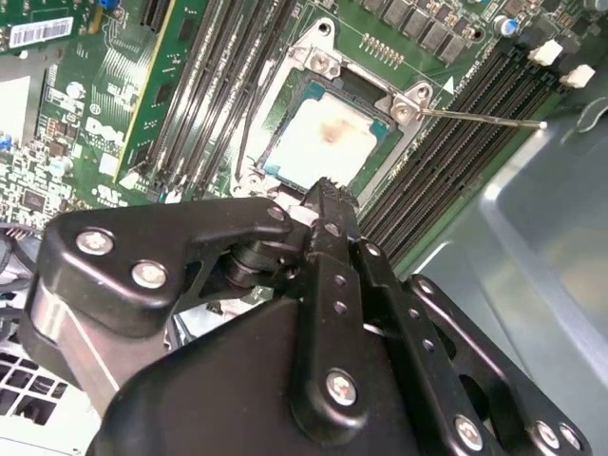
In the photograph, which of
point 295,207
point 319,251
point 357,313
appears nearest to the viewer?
point 357,313

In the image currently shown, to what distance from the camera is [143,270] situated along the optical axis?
0.070m

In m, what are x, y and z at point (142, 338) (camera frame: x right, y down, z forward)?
(-0.029, 0.020, 0.068)

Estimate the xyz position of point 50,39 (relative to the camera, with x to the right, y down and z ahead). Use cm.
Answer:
(-9.0, -6.7, 13.4)

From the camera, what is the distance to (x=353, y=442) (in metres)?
0.061

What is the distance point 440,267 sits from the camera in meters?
0.219

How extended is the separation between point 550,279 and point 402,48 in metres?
0.119

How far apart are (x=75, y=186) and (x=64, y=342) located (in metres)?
0.175

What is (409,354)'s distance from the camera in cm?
8.0

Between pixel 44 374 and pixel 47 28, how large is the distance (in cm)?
21.1

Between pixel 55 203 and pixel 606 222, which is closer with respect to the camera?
pixel 606 222

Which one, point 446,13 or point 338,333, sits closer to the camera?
point 338,333

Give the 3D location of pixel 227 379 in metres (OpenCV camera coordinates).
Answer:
(-0.012, 0.025, 0.061)

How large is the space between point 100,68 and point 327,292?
164 mm

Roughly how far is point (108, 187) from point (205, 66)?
0.093 m

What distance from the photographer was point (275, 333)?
0.075 meters

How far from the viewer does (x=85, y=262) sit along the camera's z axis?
0.209ft

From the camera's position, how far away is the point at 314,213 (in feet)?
0.460

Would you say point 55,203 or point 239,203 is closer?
point 239,203

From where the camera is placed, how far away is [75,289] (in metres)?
0.064

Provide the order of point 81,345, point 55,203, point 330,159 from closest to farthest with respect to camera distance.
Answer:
point 81,345 < point 330,159 < point 55,203

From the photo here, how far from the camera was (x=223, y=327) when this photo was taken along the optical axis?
7.2cm

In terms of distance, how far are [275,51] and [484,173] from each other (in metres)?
0.128
